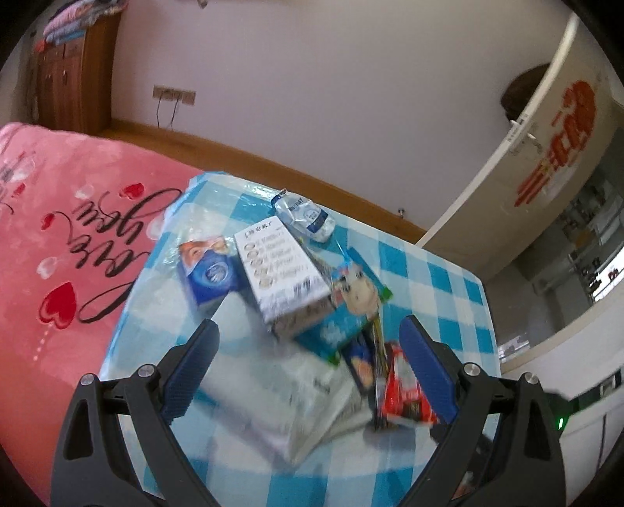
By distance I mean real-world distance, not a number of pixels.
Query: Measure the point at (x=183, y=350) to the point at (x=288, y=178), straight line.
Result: 141.6 centimeters
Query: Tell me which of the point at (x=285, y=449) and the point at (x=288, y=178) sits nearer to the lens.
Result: The point at (x=285, y=449)
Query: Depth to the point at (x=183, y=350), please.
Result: 8.0 centimeters
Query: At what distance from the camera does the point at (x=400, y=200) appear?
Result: 142.3 centimeters
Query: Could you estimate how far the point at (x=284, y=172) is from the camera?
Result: 141.4 centimeters
